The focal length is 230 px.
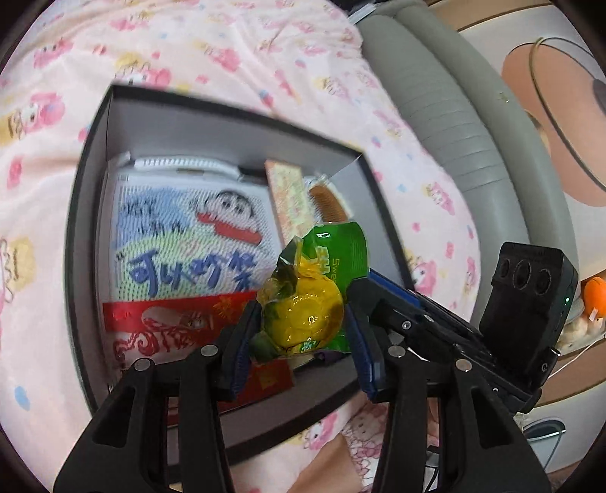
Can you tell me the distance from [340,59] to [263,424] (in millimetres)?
748

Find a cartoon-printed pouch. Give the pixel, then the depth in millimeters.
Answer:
(181, 242), 166 millimeters

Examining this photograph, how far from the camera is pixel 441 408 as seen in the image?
0.055 m

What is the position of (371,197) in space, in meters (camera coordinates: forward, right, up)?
(0.284, 0.090, 0.064)

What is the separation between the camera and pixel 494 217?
1.751 feet

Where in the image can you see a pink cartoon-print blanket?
(227,49)

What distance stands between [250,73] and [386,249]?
1.192 feet

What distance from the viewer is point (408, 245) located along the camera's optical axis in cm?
36.8

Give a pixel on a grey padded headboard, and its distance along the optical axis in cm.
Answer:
[473, 125], 55.2 cm

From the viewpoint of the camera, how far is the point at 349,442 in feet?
0.817

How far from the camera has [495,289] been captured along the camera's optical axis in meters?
0.143

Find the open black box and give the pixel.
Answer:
[81, 227]

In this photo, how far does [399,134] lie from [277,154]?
0.401 metres

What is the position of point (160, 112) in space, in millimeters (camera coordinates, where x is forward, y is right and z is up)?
(136, -111, 106)

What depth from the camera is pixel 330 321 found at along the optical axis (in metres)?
0.116

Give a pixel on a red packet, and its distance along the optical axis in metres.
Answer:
[163,322], 0.133 metres

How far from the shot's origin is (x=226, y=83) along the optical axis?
0.907ft

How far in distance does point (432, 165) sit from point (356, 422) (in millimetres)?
580

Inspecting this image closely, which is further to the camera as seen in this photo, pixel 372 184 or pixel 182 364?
pixel 372 184

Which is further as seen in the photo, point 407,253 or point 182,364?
point 407,253

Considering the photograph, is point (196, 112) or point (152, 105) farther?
point (196, 112)

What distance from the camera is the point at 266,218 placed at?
0.228m
